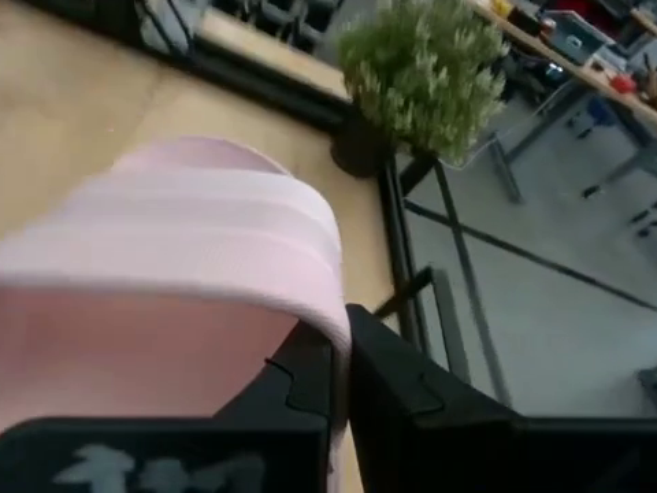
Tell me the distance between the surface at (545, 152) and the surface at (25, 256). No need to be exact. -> 4256 mm
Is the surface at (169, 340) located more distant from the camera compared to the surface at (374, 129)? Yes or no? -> no
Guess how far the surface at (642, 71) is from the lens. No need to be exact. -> 2558 mm
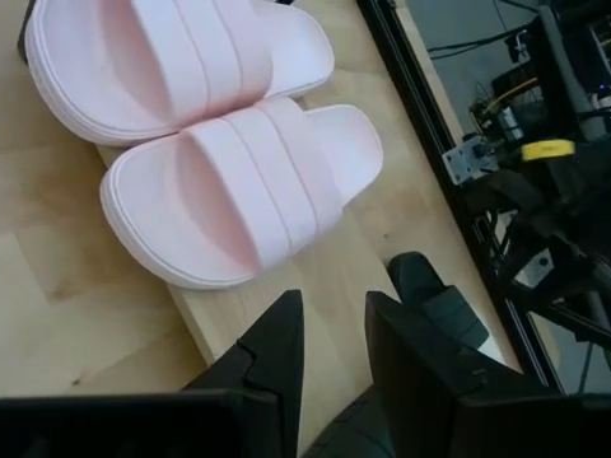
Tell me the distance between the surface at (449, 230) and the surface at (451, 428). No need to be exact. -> 578 mm
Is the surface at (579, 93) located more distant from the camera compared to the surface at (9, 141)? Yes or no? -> yes
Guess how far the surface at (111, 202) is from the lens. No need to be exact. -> 201 mm
